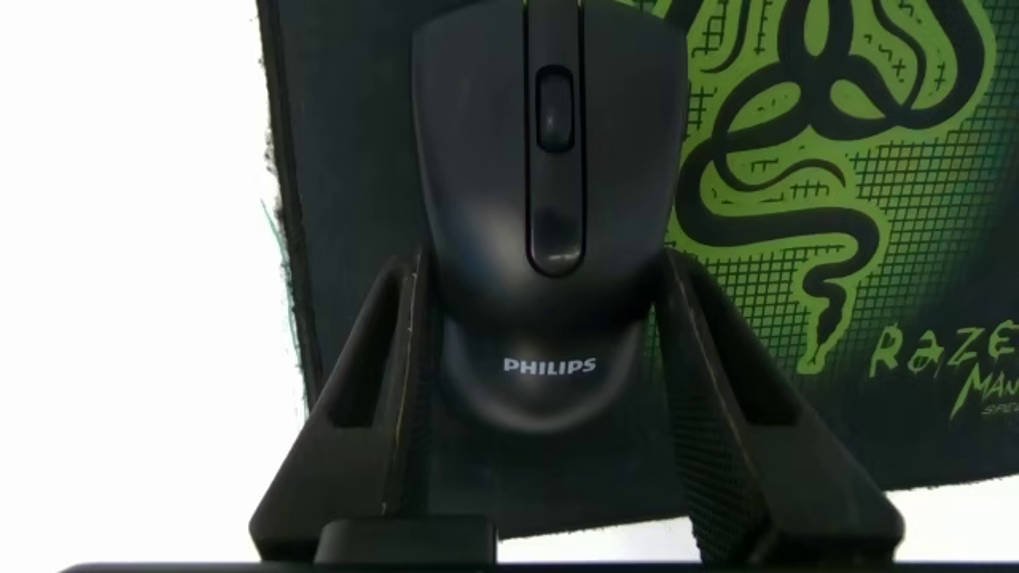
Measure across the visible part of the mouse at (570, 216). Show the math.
True size ≈ 5.0 cm
Edges: (427, 216), (667, 216)
Size in the image = 667 - 427 = 240 px
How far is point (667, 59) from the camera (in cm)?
9.7
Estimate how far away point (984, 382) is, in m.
0.185
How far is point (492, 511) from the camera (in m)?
0.169
